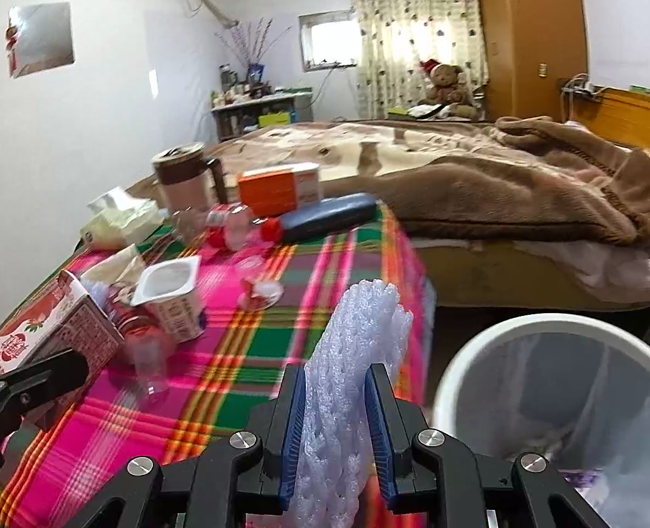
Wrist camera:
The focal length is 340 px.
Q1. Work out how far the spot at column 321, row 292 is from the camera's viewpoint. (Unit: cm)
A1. around 33.0 cm

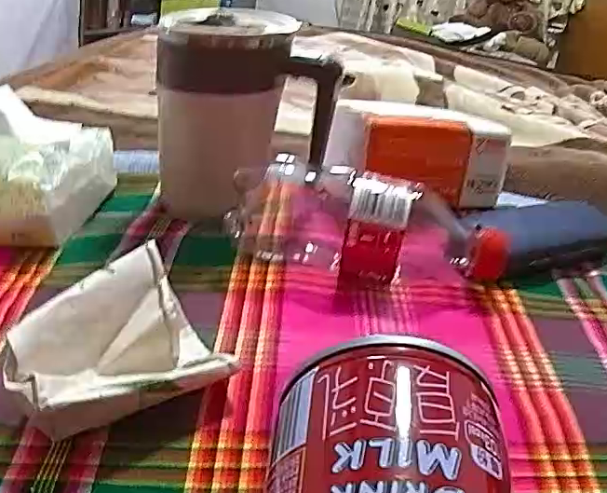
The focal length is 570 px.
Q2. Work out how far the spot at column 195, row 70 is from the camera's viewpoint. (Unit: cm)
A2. around 33.1 cm

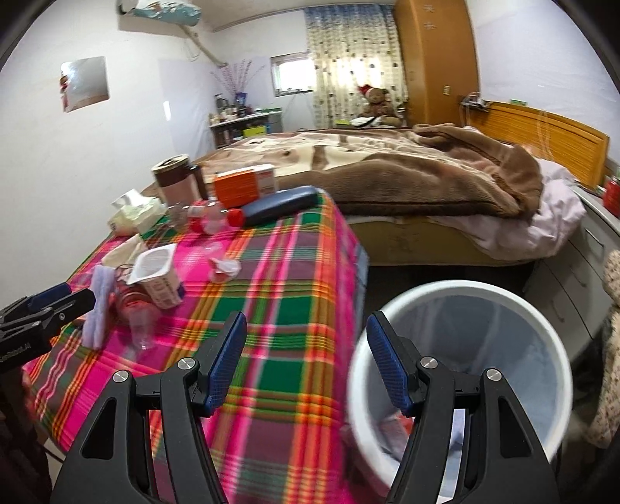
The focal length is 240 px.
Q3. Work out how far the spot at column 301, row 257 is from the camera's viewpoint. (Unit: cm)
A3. around 30.6 cm

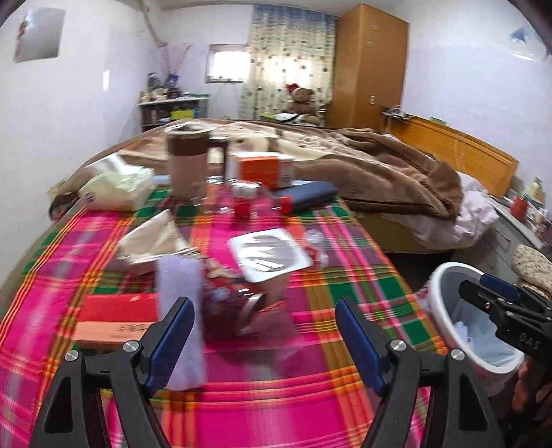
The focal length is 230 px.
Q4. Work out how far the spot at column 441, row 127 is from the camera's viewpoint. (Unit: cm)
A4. around 123.5 cm

